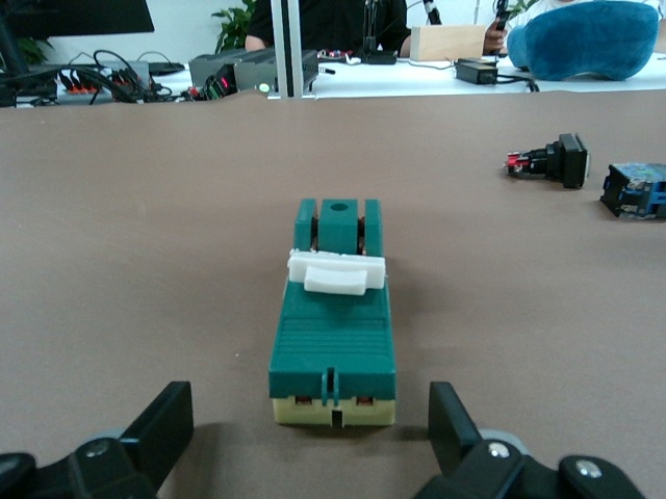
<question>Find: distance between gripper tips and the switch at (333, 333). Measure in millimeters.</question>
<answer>39 millimetres away.</answer>
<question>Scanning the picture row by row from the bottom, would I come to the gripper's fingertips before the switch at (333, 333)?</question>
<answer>Yes.</answer>
